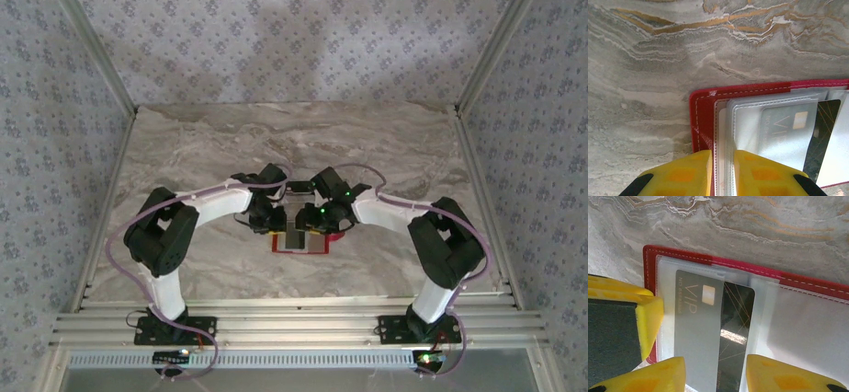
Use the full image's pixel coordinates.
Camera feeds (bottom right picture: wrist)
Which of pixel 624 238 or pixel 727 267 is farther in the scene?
pixel 624 238

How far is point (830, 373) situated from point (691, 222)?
0.12m

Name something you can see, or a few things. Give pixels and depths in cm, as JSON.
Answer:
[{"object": "credit cards", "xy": [703, 336], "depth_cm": 12.8}]

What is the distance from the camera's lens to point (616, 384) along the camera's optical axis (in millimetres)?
66

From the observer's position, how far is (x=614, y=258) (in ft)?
0.56

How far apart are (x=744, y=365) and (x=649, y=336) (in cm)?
5.9

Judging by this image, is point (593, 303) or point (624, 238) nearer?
point (593, 303)

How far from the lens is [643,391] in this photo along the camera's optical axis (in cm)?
7.2

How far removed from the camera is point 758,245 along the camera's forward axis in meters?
0.10

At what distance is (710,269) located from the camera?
116mm

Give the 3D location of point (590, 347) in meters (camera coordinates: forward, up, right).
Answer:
(0.089, -0.025, -0.060)

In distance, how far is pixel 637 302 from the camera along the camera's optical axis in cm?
10.7

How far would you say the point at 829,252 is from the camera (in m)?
0.09

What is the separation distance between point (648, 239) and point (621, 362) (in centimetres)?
8.6

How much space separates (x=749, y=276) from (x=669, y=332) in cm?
7.6

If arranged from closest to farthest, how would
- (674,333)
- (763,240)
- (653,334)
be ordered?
(763,240)
(653,334)
(674,333)

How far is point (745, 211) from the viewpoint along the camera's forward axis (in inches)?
3.93

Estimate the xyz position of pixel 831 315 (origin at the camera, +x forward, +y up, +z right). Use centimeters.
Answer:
(9.4, -1.0, 5.4)
